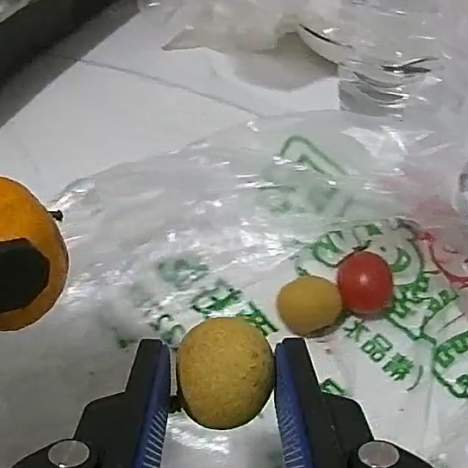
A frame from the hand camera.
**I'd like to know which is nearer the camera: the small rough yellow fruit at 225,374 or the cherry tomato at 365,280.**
small rough yellow fruit

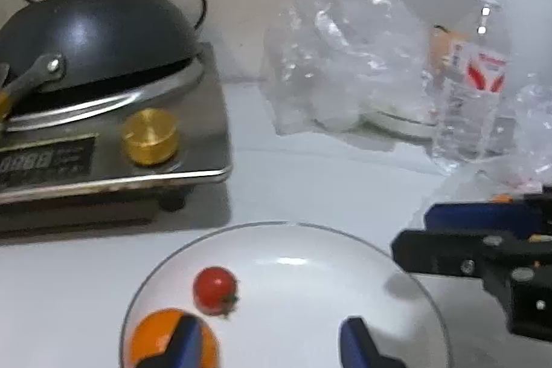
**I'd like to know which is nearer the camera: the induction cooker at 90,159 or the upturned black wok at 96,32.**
induction cooker

